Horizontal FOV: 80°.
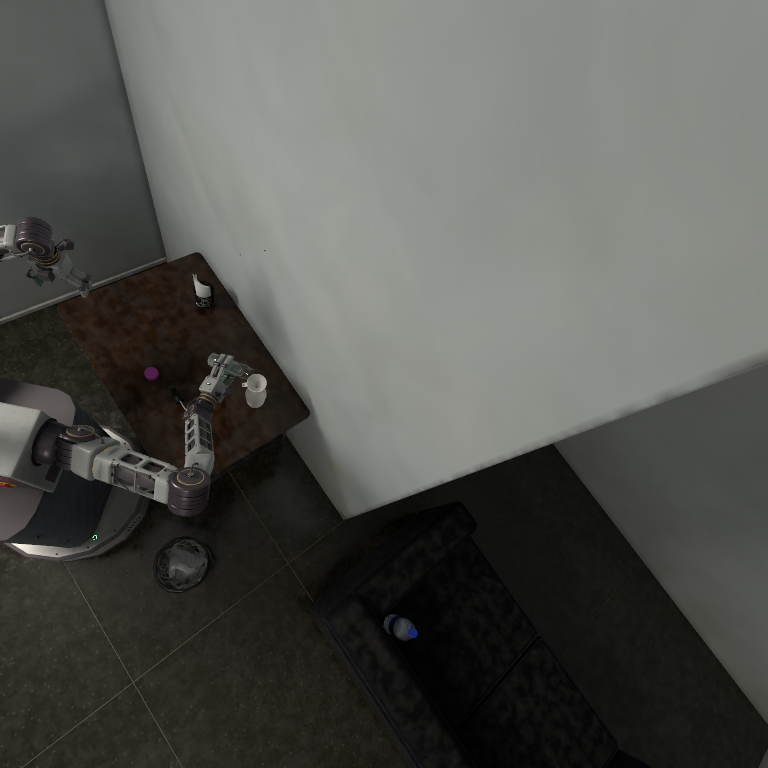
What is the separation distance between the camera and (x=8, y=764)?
1794 mm

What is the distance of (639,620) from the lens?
9.144 ft

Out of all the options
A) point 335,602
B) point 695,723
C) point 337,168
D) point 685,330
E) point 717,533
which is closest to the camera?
point 685,330

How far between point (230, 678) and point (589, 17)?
2.558m

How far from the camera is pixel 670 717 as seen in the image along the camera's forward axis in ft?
8.630

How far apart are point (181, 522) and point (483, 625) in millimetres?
1555

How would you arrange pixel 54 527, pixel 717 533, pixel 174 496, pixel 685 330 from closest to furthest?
pixel 685 330 → pixel 174 496 → pixel 54 527 → pixel 717 533

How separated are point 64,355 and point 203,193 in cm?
137.3

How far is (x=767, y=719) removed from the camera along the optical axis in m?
2.773

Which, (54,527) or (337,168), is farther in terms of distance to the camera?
(54,527)

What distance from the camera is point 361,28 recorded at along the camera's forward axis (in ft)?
2.286

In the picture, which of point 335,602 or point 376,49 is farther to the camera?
point 335,602

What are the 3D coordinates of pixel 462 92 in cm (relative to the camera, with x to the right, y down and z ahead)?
(10.7, -39.7, 61.6)

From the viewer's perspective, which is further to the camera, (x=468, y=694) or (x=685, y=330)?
(x=468, y=694)

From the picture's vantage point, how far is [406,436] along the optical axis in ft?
4.291

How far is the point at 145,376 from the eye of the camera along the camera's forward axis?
1.777 m

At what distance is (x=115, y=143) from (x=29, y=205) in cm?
44.4

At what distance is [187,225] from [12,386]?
96.4 centimetres

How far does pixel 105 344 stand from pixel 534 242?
174.9 centimetres

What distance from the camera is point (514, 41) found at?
529mm

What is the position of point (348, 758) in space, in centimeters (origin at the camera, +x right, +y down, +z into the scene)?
(-16.6, 175.4, 211.9)

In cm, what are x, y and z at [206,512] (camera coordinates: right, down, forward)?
(-90.5, 65.5, 230.8)

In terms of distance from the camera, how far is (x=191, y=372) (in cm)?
185.2
